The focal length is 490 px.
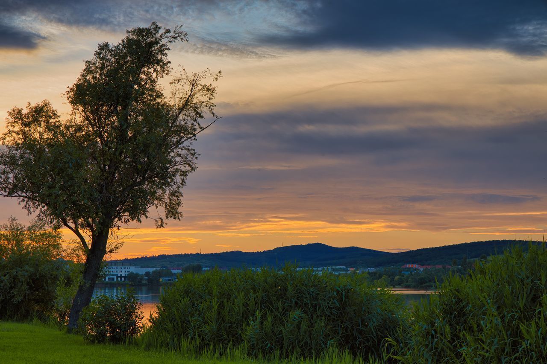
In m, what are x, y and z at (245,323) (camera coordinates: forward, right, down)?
(18.45, -1.03, 5.28)

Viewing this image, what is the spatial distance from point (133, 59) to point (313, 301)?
1748 cm

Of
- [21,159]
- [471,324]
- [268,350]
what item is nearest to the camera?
[471,324]

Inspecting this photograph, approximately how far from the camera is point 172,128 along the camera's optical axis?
2855 cm

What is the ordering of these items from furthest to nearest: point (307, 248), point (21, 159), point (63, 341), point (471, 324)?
point (307, 248) > point (21, 159) > point (63, 341) > point (471, 324)

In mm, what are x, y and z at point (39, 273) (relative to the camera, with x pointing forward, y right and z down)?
(35781, -16978, 6655)

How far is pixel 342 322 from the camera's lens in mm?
18891

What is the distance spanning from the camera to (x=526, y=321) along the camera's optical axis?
31.4 feet

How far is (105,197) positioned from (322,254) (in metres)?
56.0

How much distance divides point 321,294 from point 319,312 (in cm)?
74

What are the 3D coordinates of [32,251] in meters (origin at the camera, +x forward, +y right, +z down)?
(36.69, -17.88, 5.17)

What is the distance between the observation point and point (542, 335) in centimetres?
914

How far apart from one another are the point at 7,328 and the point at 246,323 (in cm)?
1615

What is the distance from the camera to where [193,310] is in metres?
20.1

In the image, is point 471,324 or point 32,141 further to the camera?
point 32,141

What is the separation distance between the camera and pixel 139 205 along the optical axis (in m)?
26.6

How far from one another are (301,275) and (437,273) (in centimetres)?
657

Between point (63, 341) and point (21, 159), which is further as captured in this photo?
point (21, 159)

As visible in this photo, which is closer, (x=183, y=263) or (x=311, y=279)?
(x=311, y=279)

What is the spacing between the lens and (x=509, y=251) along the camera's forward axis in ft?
34.6

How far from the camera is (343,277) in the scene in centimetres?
2008

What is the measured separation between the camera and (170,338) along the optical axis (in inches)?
783

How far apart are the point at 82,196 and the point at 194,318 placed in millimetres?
9292
